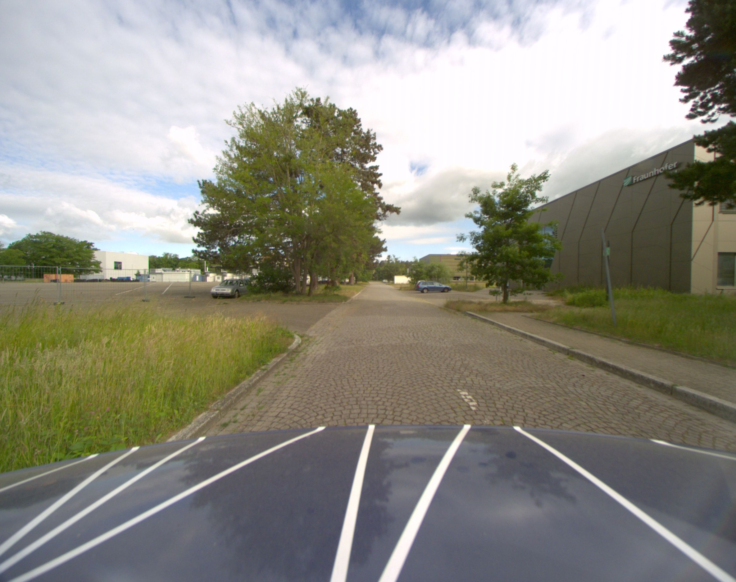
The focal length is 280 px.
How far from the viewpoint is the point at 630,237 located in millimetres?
20922

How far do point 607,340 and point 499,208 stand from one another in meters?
9.16

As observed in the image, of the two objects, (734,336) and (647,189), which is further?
(647,189)

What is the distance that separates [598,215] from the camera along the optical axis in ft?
78.6

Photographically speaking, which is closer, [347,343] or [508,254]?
[347,343]

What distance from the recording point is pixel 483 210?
634 inches

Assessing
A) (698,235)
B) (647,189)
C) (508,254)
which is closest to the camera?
(508,254)

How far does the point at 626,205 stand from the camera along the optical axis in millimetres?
21144

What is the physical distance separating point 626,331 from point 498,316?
489 cm

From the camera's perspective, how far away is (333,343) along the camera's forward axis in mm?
7450

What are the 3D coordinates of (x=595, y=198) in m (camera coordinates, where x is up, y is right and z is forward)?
(8.02, 19.80, 24.12)

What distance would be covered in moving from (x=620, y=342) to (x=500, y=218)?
9.13 metres

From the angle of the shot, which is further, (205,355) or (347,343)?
(347,343)

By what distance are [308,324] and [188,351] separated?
6934mm

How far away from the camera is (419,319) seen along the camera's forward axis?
38.9 feet

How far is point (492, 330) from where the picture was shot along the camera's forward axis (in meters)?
9.81

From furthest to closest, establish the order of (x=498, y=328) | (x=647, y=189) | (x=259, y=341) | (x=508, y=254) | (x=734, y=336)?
(x=647, y=189), (x=508, y=254), (x=498, y=328), (x=734, y=336), (x=259, y=341)

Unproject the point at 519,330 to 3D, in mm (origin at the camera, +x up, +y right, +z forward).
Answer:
(-1261, 4896, 9083)

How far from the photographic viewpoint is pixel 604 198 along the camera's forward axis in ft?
76.5

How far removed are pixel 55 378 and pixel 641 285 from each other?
1123 inches

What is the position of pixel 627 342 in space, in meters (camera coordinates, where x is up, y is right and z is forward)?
(-1.24, 6.22, 6.72)

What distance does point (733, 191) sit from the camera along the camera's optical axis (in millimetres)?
7261

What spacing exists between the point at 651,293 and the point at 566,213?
46.1ft
